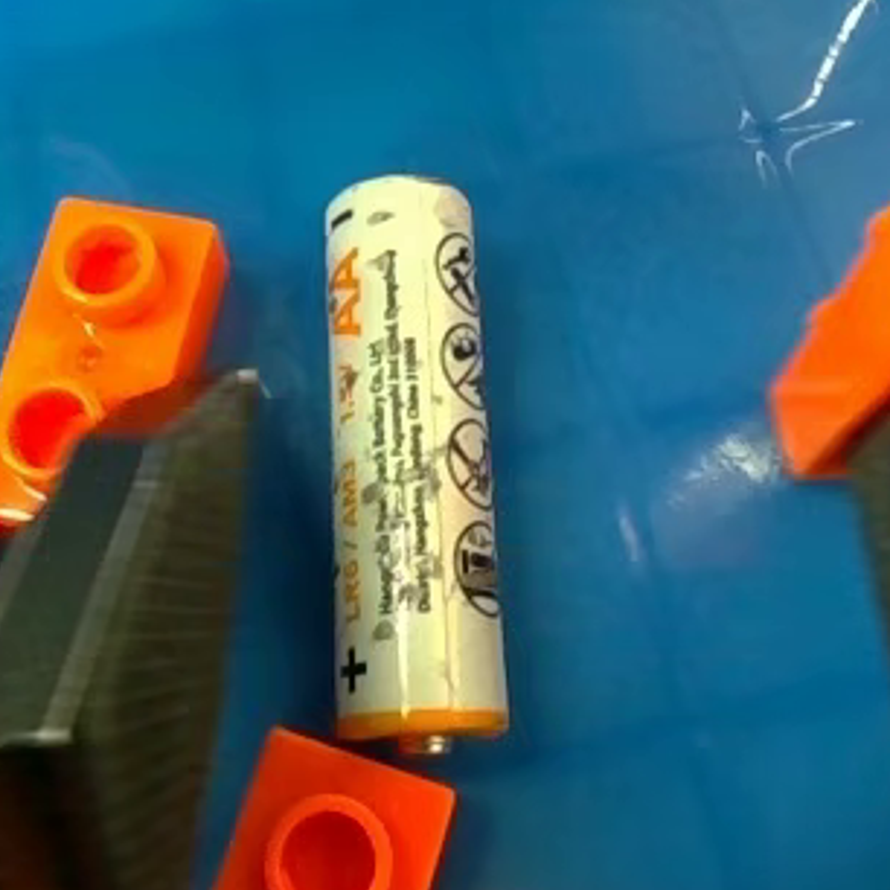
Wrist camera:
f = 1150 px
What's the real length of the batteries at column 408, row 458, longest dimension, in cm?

5.3 cm

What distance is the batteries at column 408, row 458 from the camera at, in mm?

105 mm

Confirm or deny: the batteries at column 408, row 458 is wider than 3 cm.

no

